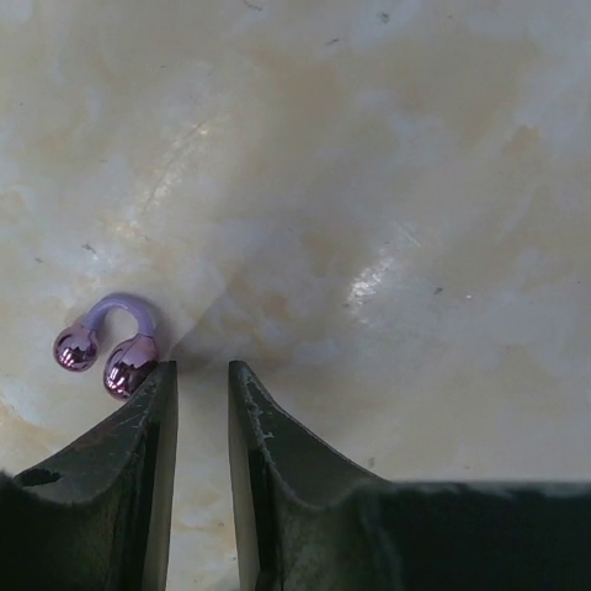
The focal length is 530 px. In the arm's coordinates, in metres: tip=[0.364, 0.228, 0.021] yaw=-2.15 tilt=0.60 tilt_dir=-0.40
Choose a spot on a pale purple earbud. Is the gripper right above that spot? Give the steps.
Pale purple earbud: pixel (131, 363)
Going straight down, the gripper lands at: (204, 367)
Error right in the image ≈ -0.019 m
Error up in the image ≈ 0.005 m
Image right, in the arm's axes = (cos(yaw), sin(yaw)) = (cos(-2.15), sin(-2.15)) = (-0.547, -0.837)
Image up, in the arm's axes = (-sin(yaw), cos(yaw)) = (0.837, -0.547)
Move = error right × image right + error up × image up = -0.019 × (-0.547, -0.837) + 0.005 × (0.837, -0.547) = (0.015, 0.013) m
New position = tip + move = (0.364, 0.228) + (0.015, 0.013) = (0.379, 0.241) m
Distance to move = √(0.015² + 0.013²) = 0.01985 m
Lined up (within 0.02 m)? 0.01985 < 0.02, so yes
